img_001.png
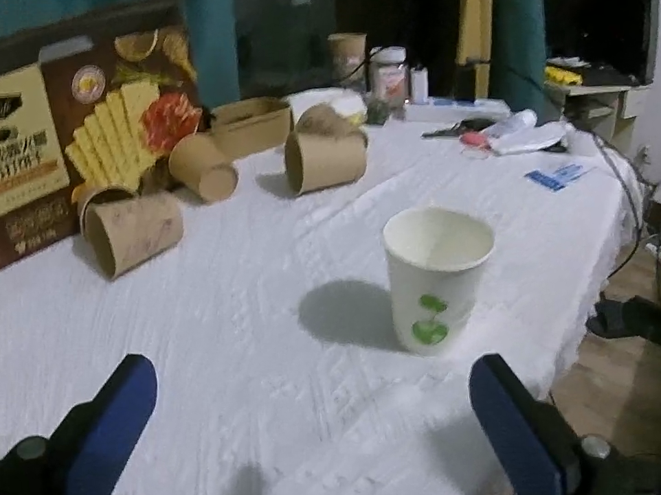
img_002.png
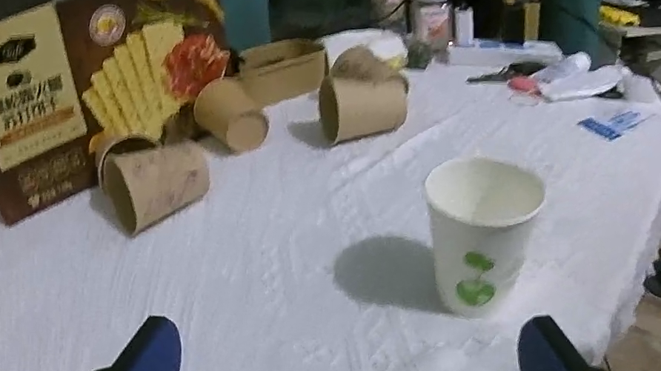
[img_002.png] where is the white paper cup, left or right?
Right

